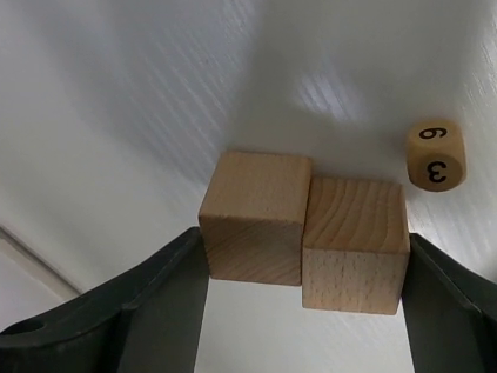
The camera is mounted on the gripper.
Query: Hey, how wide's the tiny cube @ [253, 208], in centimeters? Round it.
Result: 3 cm
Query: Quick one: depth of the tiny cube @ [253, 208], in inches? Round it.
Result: 5 in
